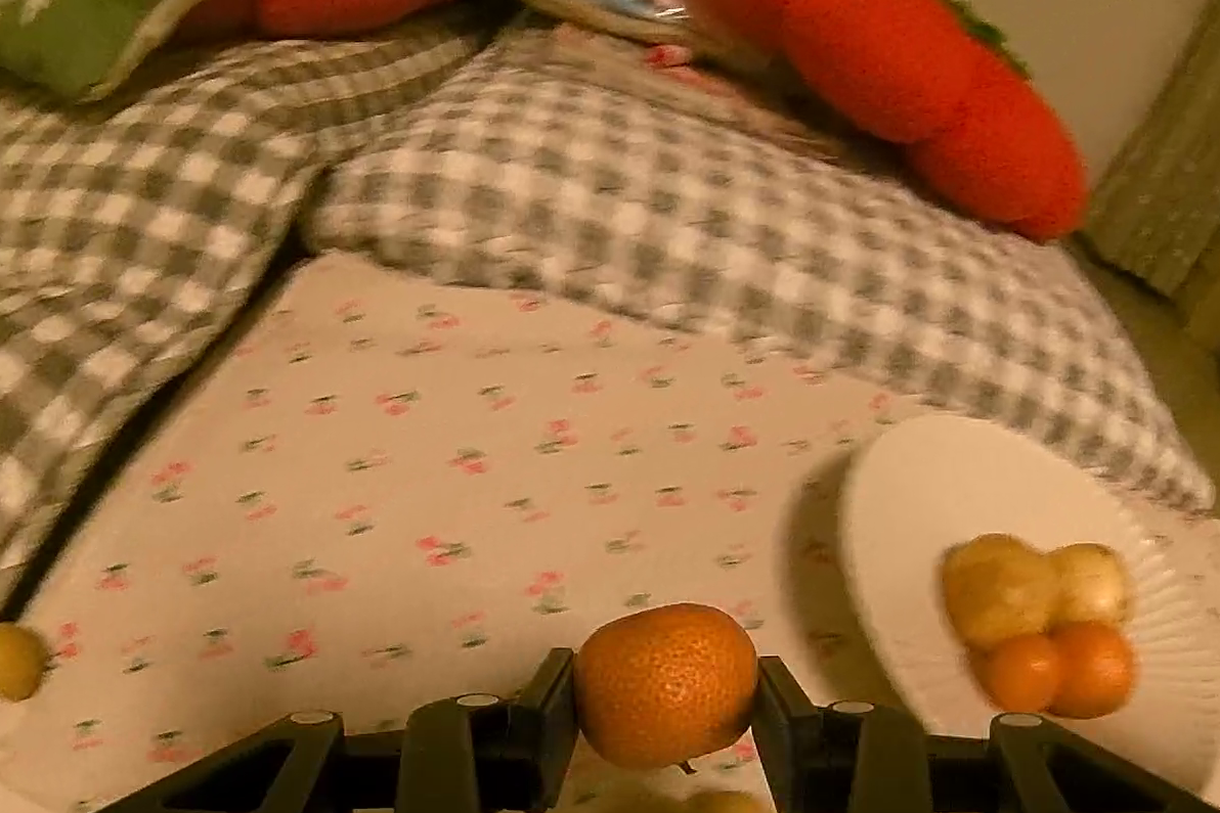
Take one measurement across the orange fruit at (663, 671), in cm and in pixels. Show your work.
Real size ≈ 2.8 cm
Edge pixels: (650, 608), (683, 760)
Apparent size = √((683 − 650)² + (760 − 608)²) = 156 px
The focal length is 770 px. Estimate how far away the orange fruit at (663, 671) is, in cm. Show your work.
Distance from the camera = focal length × real size ÷ apparent size = 770 × 2.8 ÷ 156 = 13.8 cm
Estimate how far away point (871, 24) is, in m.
0.40
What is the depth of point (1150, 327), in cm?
186.7
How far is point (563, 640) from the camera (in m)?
0.26
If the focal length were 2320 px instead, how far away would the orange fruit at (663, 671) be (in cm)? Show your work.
Distance from the camera = focal length × real size ÷ apparent size = 2320 × 2.8 ÷ 156 = 41.6 cm
